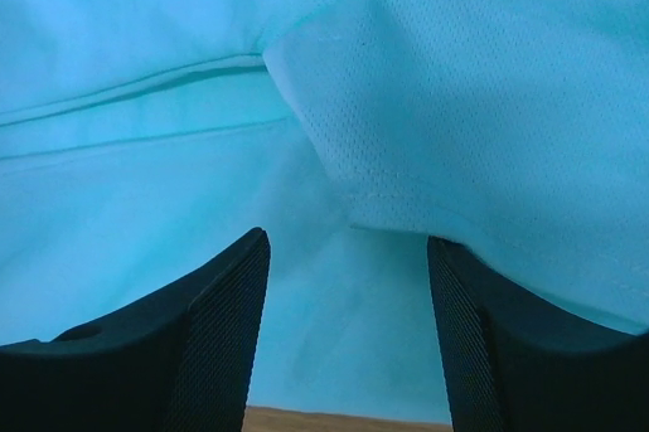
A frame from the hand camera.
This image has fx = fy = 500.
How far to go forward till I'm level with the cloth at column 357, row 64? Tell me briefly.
The axial distance from the jaws to the cloth at column 357, row 64 is 4.5 centimeters.
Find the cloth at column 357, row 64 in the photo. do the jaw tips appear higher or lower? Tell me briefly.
In the photo, the jaw tips appear lower than the cloth at column 357, row 64.
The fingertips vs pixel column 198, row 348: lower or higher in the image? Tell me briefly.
In the image, the fingertips appear higher than pixel column 198, row 348.
